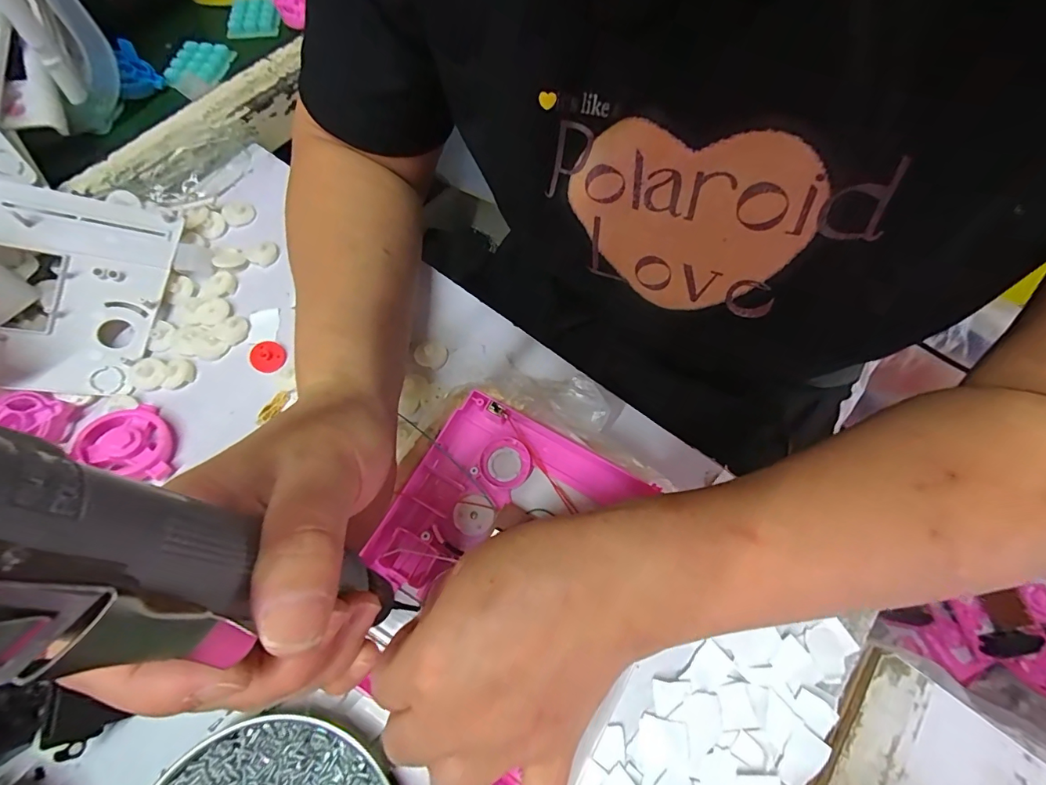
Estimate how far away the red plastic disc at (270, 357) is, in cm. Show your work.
Edges: (248, 357), (287, 357)
True size ≈ 2.8 cm
Size in the image = 287 − 248 = 39 px
Focal length ≈ 450 px
Distance from the camera = focal length × true size ÷ size in the image = 450 × 2.8 ÷ 39 = 32.3 cm
